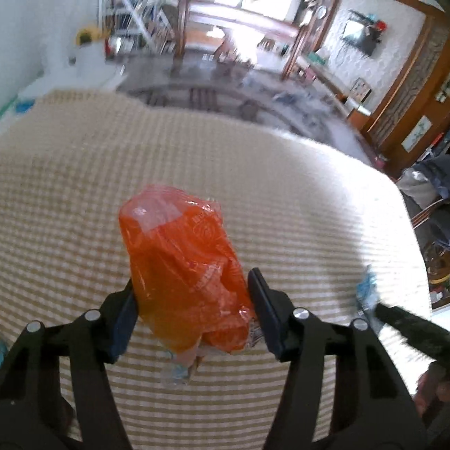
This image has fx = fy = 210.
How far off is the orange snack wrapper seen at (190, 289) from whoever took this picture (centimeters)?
~9.5 centimeters.
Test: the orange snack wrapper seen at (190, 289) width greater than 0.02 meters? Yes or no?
Yes.
